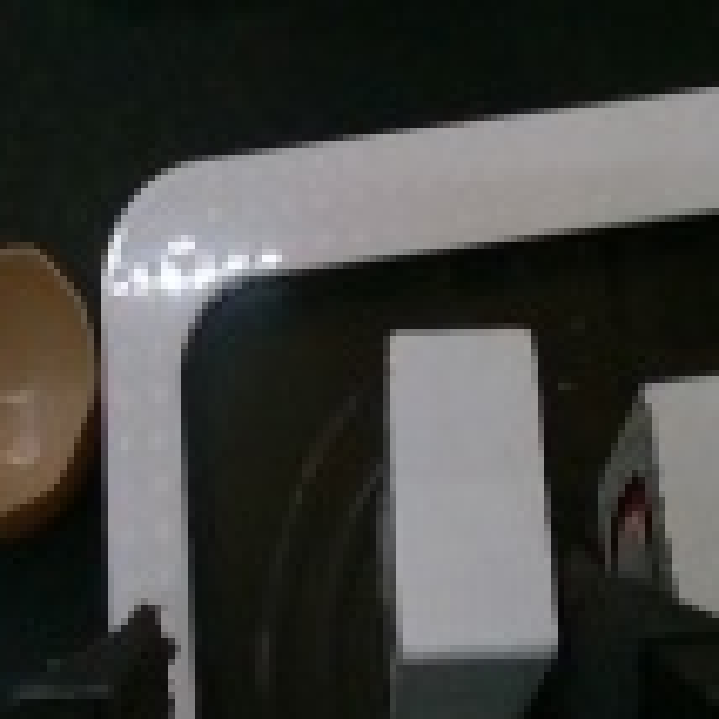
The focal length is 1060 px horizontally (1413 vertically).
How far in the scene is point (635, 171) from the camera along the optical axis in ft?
0.667

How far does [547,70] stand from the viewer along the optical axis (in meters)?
0.253

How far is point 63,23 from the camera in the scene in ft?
0.854

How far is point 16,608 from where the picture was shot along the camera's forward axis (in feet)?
0.701

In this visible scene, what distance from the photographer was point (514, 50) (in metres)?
0.255

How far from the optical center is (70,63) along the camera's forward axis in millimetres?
257

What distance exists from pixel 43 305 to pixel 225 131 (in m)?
0.058

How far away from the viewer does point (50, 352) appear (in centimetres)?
21.5

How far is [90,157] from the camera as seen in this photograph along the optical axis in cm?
24.8

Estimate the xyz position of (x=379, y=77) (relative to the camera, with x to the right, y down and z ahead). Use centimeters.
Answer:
(0.5, -5.0, 25.3)

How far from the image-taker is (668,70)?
253 millimetres

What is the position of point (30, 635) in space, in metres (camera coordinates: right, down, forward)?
(-0.067, 0.042, 0.212)

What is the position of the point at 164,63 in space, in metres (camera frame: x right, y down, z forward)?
(-0.047, -0.053, 0.256)
